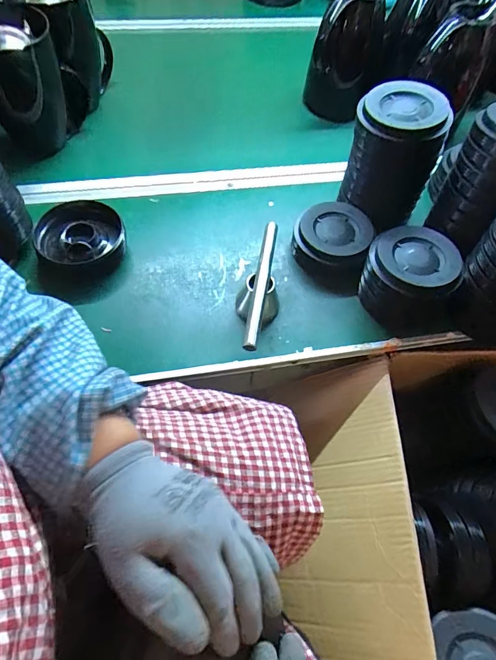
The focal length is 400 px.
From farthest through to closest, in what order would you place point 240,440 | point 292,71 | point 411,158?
1. point 292,71
2. point 411,158
3. point 240,440

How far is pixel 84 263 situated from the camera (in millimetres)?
561

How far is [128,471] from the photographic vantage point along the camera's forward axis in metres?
0.268

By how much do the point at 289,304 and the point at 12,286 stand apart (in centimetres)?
36.7

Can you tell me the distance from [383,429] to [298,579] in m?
0.226

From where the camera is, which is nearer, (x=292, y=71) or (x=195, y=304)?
(x=195, y=304)

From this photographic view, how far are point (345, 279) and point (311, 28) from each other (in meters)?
0.806

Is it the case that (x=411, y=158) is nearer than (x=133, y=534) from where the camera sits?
No

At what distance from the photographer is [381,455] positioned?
524mm

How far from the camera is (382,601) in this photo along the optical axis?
0.454m

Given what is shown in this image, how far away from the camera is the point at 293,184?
715 mm

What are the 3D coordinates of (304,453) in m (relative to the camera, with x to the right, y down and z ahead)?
(0.057, 0.125, 0.407)

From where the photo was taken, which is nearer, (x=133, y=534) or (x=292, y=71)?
(x=133, y=534)

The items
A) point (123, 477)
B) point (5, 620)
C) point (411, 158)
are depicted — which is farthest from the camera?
point (411, 158)

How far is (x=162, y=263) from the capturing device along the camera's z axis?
605mm

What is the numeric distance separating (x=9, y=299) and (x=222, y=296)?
1.027 ft

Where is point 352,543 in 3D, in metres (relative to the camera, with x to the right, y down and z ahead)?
(0.131, 0.267, 0.504)

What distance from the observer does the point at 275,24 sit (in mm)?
1015

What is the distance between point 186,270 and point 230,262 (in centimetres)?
6.7

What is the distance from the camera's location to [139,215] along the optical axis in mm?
644

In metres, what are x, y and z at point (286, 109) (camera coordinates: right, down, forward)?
(0.123, -0.708, 1.291)

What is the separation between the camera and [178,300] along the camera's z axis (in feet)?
1.884

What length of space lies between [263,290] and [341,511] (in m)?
0.308
